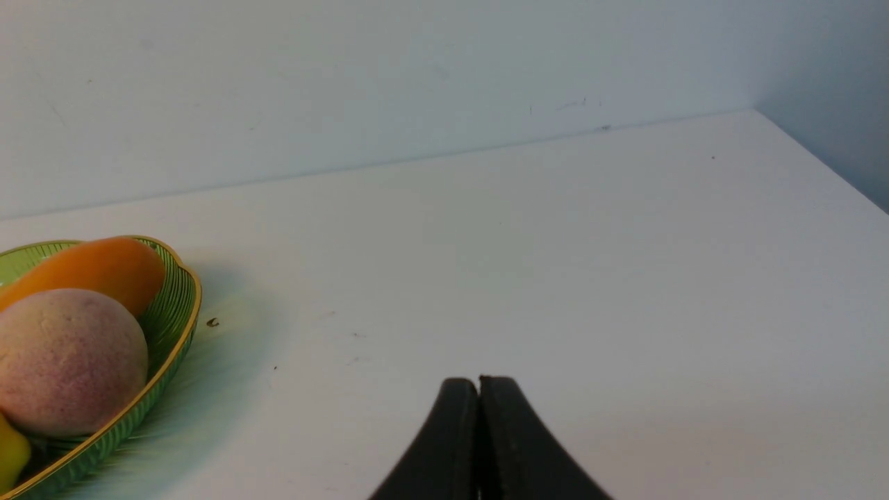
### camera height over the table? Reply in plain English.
It's 25.1 centimetres up.

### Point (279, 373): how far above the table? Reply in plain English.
It's 0.0 centimetres up.

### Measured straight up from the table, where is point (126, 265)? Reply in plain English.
It's 4.6 centimetres up.

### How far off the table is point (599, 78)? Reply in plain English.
It's 5.0 centimetres up.

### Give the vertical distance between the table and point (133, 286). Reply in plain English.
It's 3.5 centimetres up.

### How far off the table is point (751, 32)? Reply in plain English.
It's 7.0 centimetres up.

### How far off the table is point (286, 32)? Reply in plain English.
Its height is 12.6 centimetres.

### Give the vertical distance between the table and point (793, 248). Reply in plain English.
It's 0.0 centimetres up.

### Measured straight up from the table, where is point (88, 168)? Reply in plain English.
Its height is 3.5 centimetres.

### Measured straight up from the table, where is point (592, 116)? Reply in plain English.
It's 1.5 centimetres up.

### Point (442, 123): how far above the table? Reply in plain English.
Its height is 3.0 centimetres.

